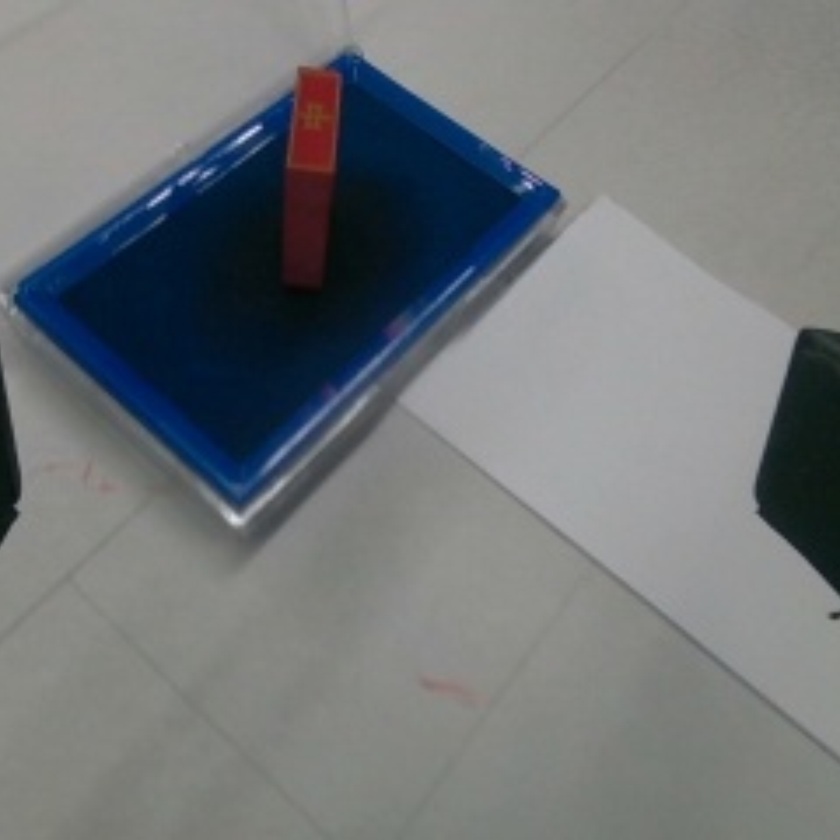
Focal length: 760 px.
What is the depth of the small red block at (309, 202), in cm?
17.9
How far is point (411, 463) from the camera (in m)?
0.196
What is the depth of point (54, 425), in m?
0.194
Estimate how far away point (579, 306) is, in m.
0.222
